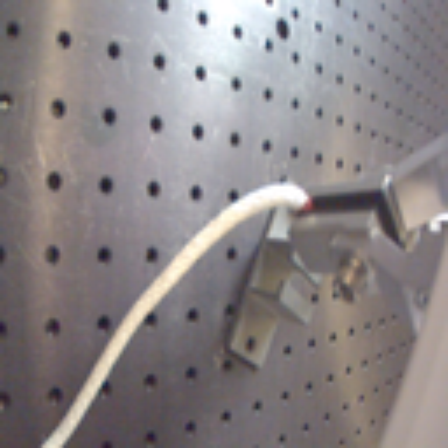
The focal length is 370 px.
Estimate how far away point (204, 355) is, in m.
0.199
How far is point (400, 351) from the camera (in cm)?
34.2
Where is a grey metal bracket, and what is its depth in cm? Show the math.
Position in the image: (281, 292)
Opposite edges: (251, 282), (311, 303)
Apparent size = √((311 - 251)² + (303 - 282)²) = 64 px
True size ≈ 3.6 cm
Depth = focal length · true size / apparent size = 370 · 3.6 / 64 = 20.8 cm
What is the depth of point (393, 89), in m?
0.319
